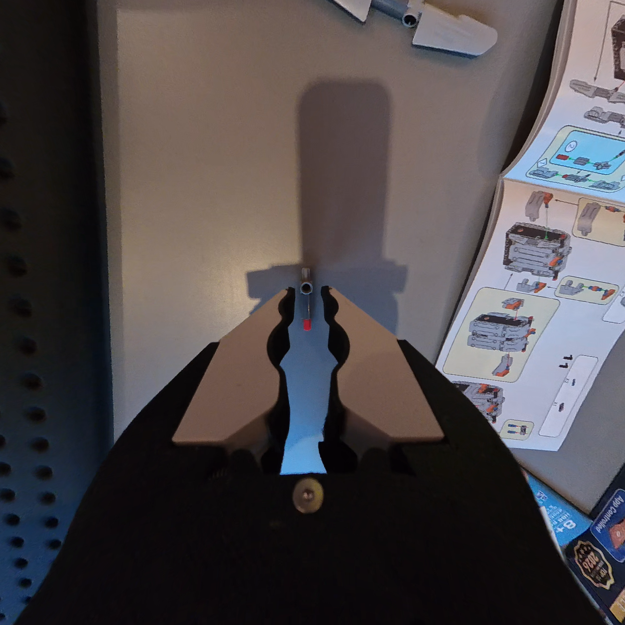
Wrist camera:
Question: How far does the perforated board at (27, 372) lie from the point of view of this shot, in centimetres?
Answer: Close to 14.5 centimeters.

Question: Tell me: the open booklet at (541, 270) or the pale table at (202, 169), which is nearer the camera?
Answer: The pale table is the nearer one.

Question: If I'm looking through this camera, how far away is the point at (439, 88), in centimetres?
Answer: 13.6 centimeters from the camera.

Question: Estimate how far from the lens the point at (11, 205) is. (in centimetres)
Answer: Somewhere near 12.1 centimeters.

